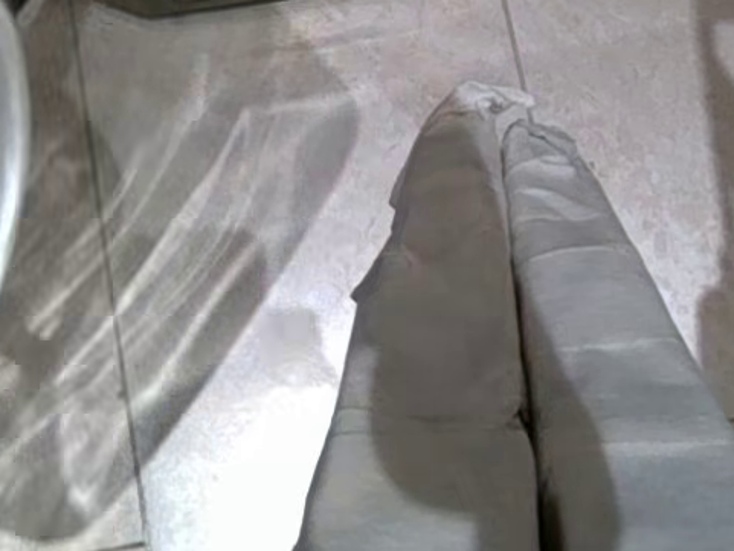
the spot at 49,197 depth (from camera): 76.0 cm
depth at the spot at 150,19: 76.0 cm
distance from the spot at 588,127 to the spot at 150,19: 34.7 cm
the spot at 367,32 observed depth: 76.8 cm
the spot at 531,64 camera depth: 76.2 cm
depth at the spot at 185,426: 74.1 cm
the spot at 531,64 ↔ the spot at 194,368 distance: 34.4 cm
the spot at 194,368 camera depth: 74.5 cm
